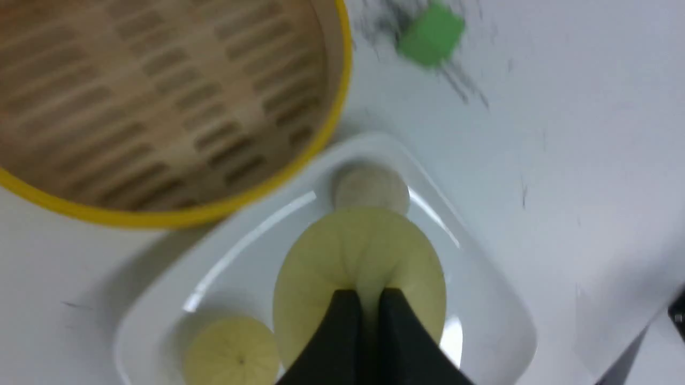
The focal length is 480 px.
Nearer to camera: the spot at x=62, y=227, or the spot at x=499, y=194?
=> The spot at x=62, y=227
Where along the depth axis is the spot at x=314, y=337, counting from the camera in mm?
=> 91 millimetres
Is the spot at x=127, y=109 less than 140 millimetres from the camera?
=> No
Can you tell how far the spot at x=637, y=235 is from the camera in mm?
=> 446 millimetres
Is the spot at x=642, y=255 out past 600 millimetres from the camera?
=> No
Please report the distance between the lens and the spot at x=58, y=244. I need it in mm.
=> 280 millimetres
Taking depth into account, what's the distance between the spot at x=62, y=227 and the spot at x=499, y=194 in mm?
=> 312 millimetres
